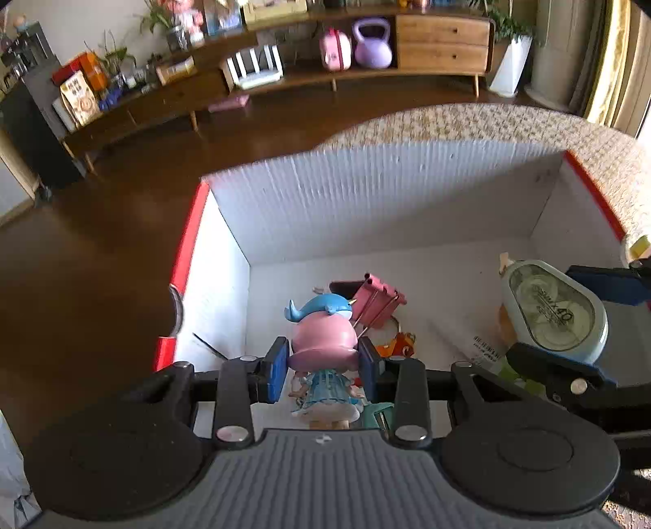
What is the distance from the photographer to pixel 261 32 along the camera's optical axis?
3.899 feet

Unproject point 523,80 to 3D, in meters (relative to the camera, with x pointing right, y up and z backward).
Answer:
(1.246, 1.182, -1.300)

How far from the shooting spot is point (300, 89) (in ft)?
5.029

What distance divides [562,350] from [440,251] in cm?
16.0

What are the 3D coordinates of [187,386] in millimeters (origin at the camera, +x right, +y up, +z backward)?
(-41, -35, -82)

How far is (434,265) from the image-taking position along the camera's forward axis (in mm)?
249

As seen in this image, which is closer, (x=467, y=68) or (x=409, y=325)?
(x=409, y=325)

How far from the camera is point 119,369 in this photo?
83.1cm

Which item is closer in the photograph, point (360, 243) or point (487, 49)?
point (360, 243)

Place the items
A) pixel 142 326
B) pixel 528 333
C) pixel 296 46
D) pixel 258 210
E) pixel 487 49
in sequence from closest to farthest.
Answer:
pixel 528 333 → pixel 258 210 → pixel 142 326 → pixel 487 49 → pixel 296 46

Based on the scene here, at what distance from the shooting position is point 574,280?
0.401 feet

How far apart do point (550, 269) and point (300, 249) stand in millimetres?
193

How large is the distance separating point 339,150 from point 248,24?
1609mm

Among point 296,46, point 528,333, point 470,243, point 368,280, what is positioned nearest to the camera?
point 528,333

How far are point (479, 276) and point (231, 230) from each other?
0.691 ft

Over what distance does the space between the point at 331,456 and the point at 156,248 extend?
121.2 centimetres

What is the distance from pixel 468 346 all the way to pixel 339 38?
1.463 meters

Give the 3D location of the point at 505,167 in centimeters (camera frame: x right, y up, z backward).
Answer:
(13.6, 7.7, -18.7)

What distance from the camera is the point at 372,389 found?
0.099 meters

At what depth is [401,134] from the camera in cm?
36.5

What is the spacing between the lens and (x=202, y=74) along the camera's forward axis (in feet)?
3.867

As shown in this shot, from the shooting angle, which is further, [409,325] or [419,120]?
[419,120]

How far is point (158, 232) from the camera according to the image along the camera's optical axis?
43.68 inches
